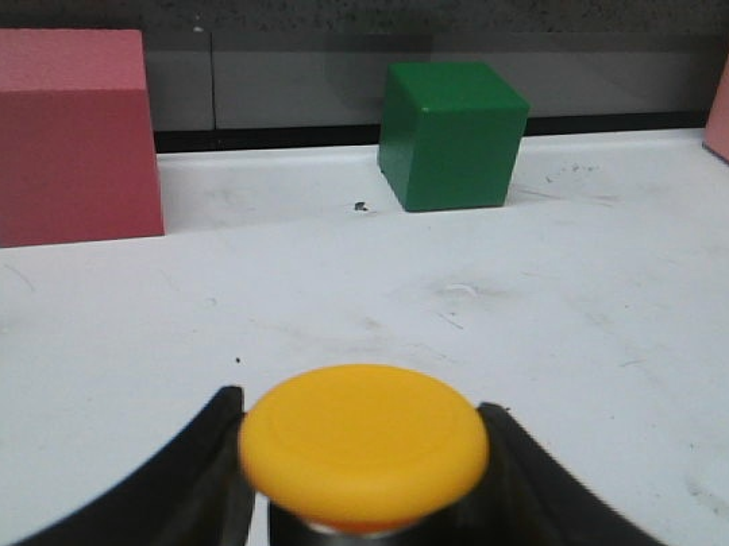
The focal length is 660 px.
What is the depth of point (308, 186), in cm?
30.4
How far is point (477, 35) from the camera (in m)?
0.320
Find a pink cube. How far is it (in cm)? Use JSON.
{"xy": [51, 104], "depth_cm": 21.8}
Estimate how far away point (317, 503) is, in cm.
9.0
